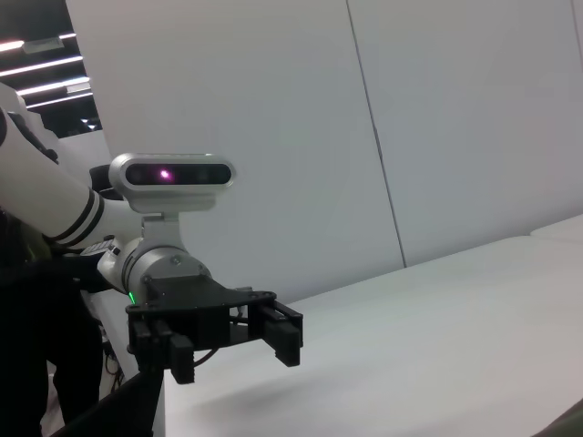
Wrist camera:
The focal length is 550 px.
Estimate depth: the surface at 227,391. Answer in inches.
~22.7 inches

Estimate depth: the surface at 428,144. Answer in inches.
~36.2 inches

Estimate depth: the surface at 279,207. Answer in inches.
~34.7 inches

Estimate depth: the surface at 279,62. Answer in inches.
~34.0 inches

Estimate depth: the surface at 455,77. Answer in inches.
~36.2 inches

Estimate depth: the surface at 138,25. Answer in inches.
~32.3 inches

